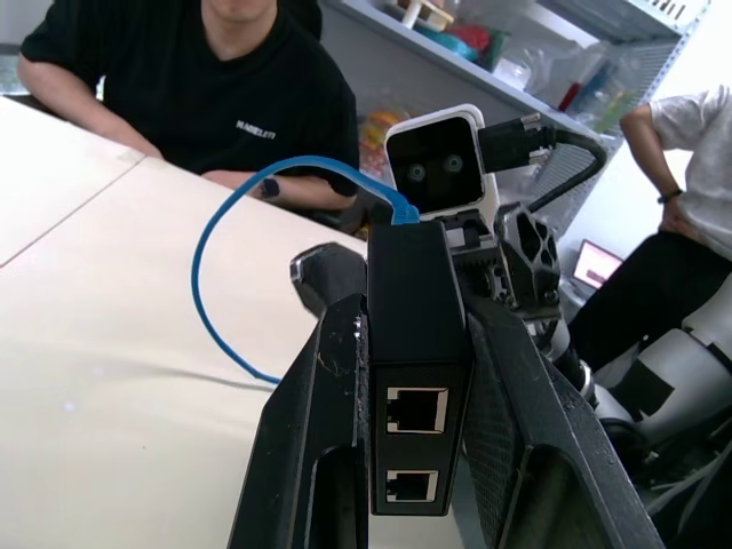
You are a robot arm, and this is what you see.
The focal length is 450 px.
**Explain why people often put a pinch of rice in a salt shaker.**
The rice absorbs moisture, which helps keep the salt from clumping.

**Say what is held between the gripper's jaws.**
A small black box with two square ports is held between the jaws.

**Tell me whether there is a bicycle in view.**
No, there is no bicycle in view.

**What's the as-the-crow-flies distance from pixel column 24, row 528 to the point @ column 418, row 332? A rough figure will do.**
22 cm

**What is the depth value of the point @ column 418, row 332? A rough figure will do.**
Depth: 8 cm.

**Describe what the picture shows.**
A black gripper holds a small black device with two network ports and a blue cable plugged in, above a pale tabletop, with another robot gripper and two people in the background.

